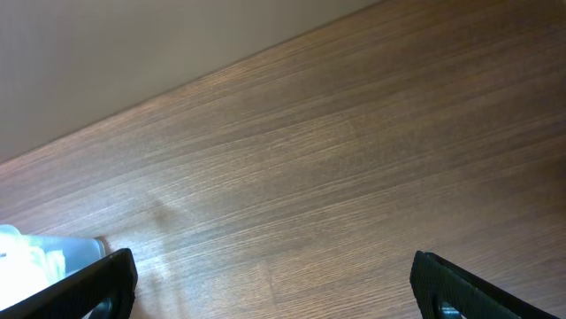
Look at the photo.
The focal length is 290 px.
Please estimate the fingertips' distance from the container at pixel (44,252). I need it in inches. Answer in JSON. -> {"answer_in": 14.6}
